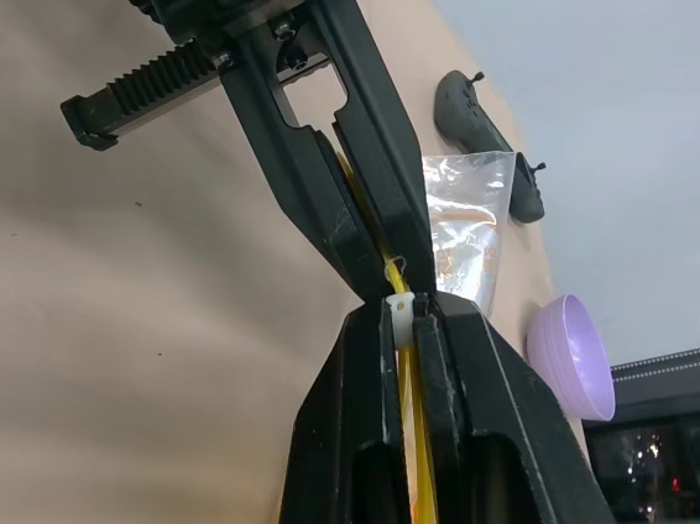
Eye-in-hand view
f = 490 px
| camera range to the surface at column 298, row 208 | 11.2 cm |
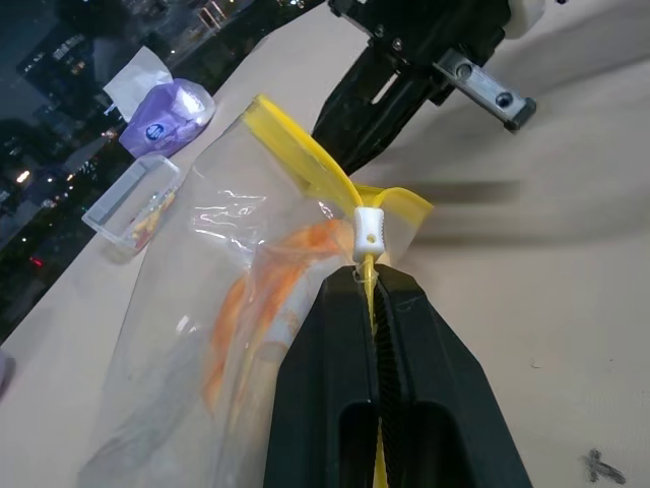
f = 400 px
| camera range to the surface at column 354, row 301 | 7.6 cm |
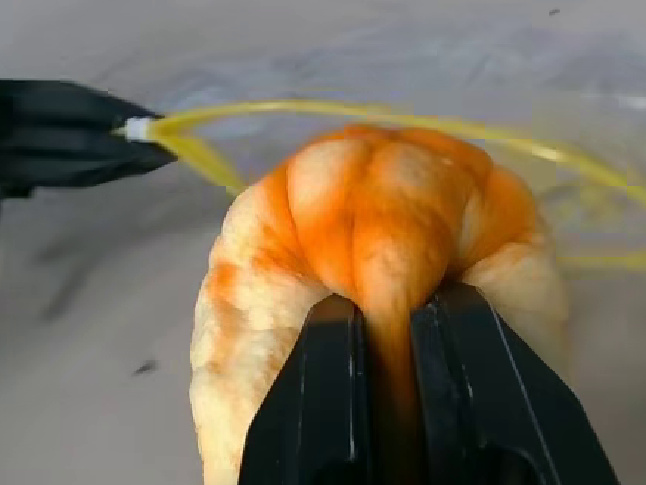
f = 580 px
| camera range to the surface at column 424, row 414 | 6.6 cm |
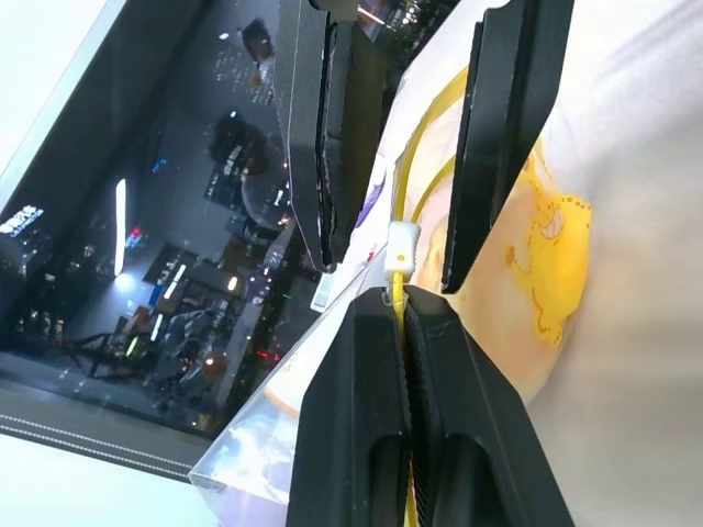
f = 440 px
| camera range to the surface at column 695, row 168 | 17.2 cm |
